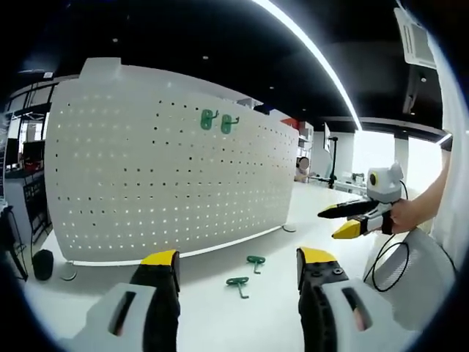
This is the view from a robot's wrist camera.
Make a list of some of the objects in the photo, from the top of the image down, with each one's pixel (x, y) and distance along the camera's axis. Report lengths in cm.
1. green hook: [207, 116]; 30.3 cm
2. green hook: [226, 122]; 33.6 cm
3. black computer monitor: [327, 132]; 183.3 cm
4. white pegboard: [135, 169]; 23.5 cm
5. green hook: [257, 260]; 33.1 cm
6. green hook: [239, 281]; 25.5 cm

